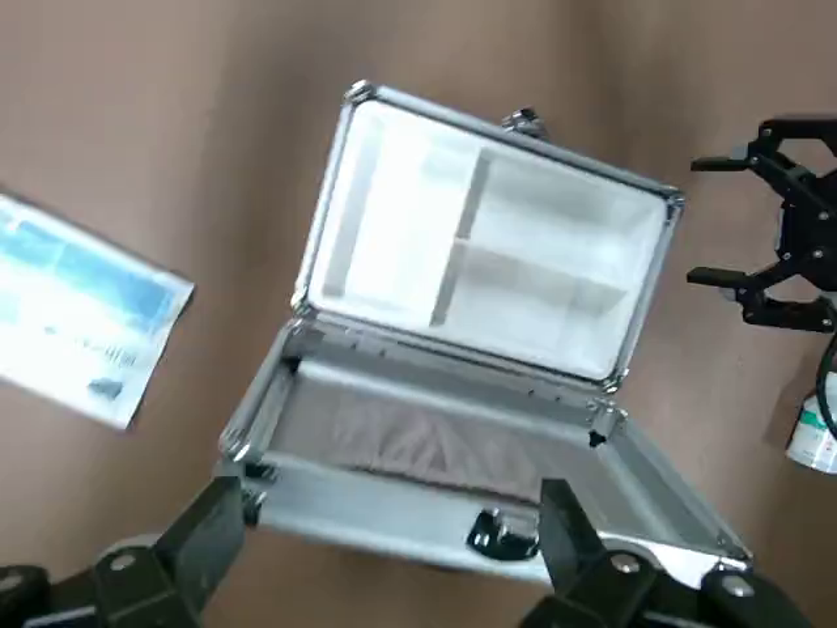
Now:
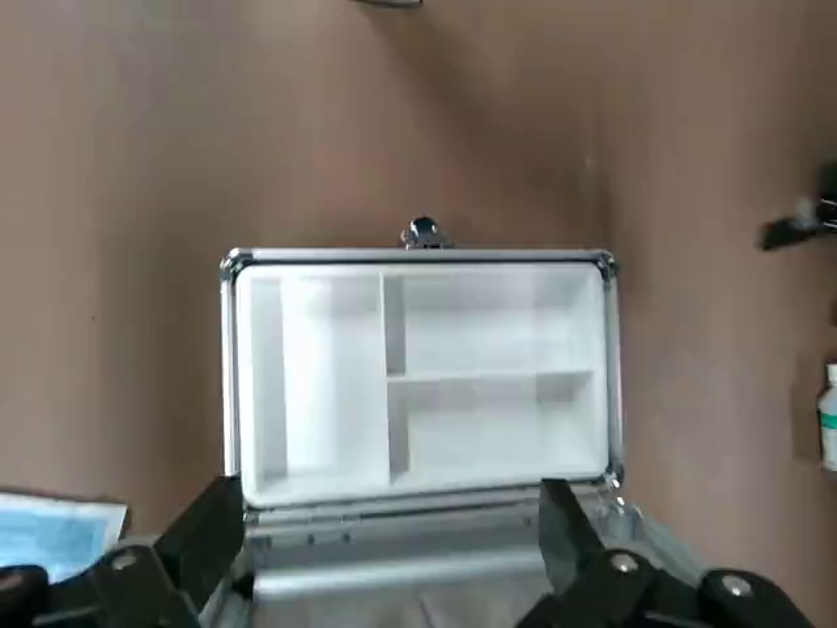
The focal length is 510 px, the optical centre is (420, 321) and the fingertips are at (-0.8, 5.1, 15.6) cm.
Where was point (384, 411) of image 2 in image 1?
[442, 266]
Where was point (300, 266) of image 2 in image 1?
[414, 115]
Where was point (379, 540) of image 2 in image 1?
[409, 364]
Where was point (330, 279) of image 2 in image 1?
[434, 136]
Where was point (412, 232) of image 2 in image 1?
[514, 119]
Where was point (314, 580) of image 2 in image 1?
[350, 377]
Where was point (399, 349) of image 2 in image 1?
[469, 218]
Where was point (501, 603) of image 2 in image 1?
[496, 445]
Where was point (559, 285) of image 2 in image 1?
[625, 209]
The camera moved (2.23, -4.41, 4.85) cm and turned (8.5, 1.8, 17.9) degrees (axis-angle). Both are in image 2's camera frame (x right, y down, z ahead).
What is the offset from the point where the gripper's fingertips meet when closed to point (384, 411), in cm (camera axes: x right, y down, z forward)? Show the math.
Match in image 1: (442, 266)
Lens distortion: small
Without the rotation = (442, 266) rotated by (-8.5, -1.8, -17.9) degrees = (420, 339)
Disparity in y = 339 − 411 = -72 px
Pixels from centre = 339 − 321 = 18 px
Depth = (focal length × move down − pixels from centre × move ahead) ÷ disparity = (510 × (-4.41) − 18 × 4.85) ÷ (-72) = (-2249.1 − 87.3) ÷ (-72) = -2336.4 ÷ (-72) = 32.5 cm
Right of the camera = (x − centre x) × depth ÷ focal length = (384 − 420) × 32.5 ÷ 510 = -2.3 cm
Down from the camera = (y − centre y) × depth ÷ focal length = (411 − 321) × 32.5 ÷ 510 = 5.7 cm
From the fingertips = (right, down, depth) − fingertips = (-2.3, 5.7, 32.5) − (-0.8, 5.1, 15.6) = (-1.5, 0.6, 16.9) cm
Between the fingers? no
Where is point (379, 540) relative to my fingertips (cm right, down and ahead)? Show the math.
Match in image 1: (409, 364)
Lens distortion: small
Without the rotation = (409, 364) rotated by (-8.5, -1.8, -17.9) degrees = (419, 444)
Disparity in y = 444 − 540 = -96 px
Pixels from centre = 444 − 321 = 123 px
Depth = (focal length × move down − pixels from centre × move ahead) ÷ disparity = (510 × (-4.41) − 123 × 4.85) ÷ (-96) = (-2249.1 − 596.55) ÷ (-96) = -2845.65 ÷ (-96) = 29.6 cm
Right of the camera = (x − centre x) × depth ÷ focal length = (379 − 420) × 29.6 ÷ 510 = -2.4 cm
Down from the camera = (y − centre y) × depth ÷ focal length = (540 − 321) × 29.6 ÷ 510 = 12.7 cm
From the fingertips = (right, down, depth) − fingertips = (-2.4, 12.7, 29.6) − (-0.8, 5.1, 15.6) = (-1.6, 7.6, 14.0) cm
Between the fingers? no
